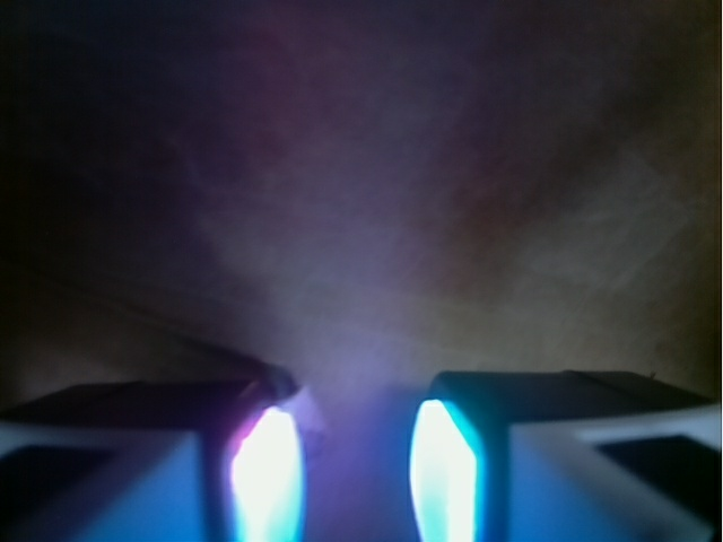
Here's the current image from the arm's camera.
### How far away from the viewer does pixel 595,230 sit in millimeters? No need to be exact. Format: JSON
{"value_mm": 75}

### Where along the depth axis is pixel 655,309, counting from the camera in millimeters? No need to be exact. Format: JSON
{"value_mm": 85}

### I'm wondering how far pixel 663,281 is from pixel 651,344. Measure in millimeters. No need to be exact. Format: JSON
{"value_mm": 17}

